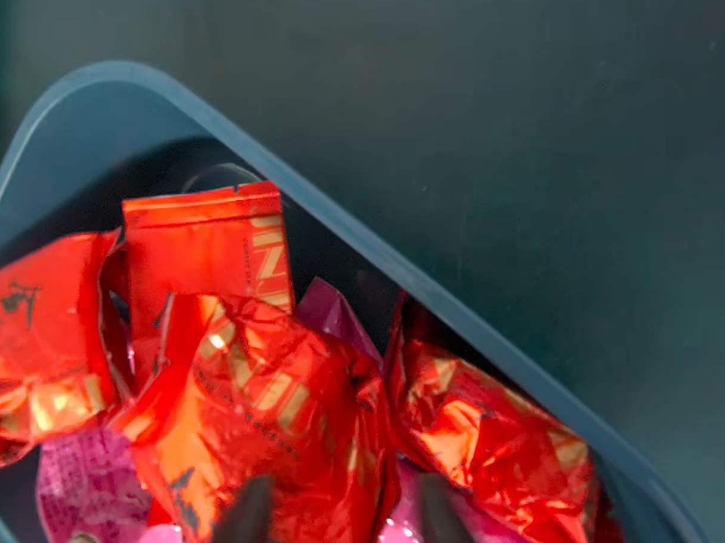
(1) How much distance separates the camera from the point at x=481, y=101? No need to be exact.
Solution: About 16 cm from the camera.
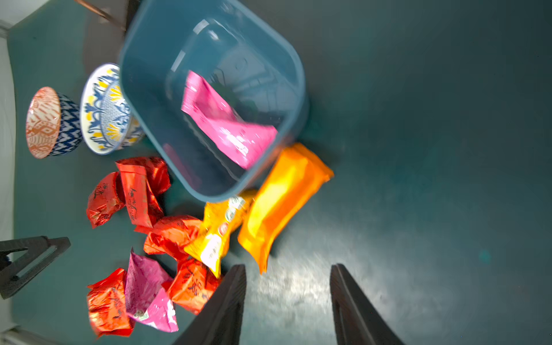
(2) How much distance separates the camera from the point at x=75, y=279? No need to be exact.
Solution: About 38 cm from the camera.
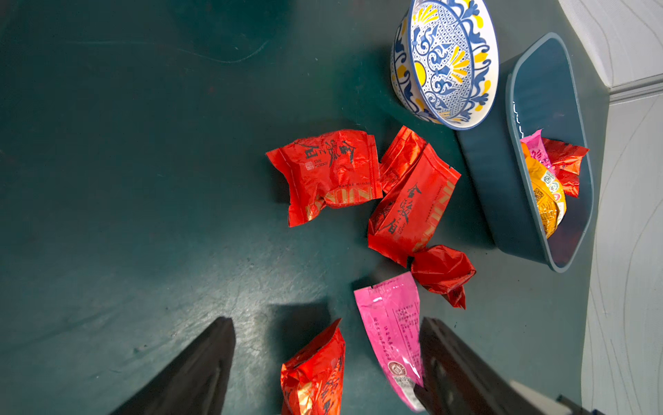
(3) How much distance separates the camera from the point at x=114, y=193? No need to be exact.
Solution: About 13 cm from the camera.
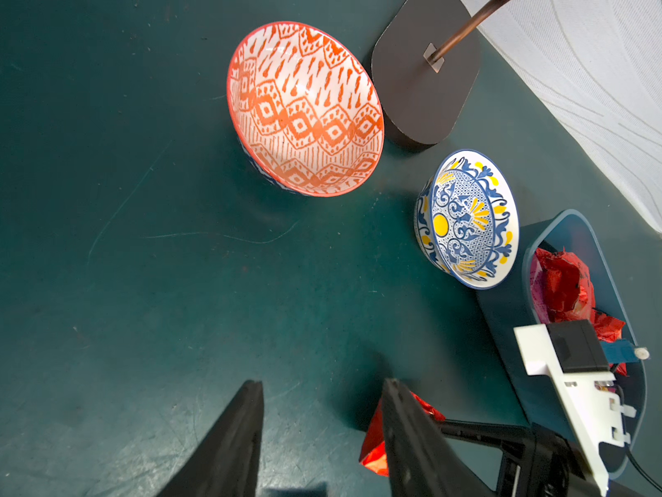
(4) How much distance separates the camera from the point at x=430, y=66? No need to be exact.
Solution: About 29 cm from the camera.
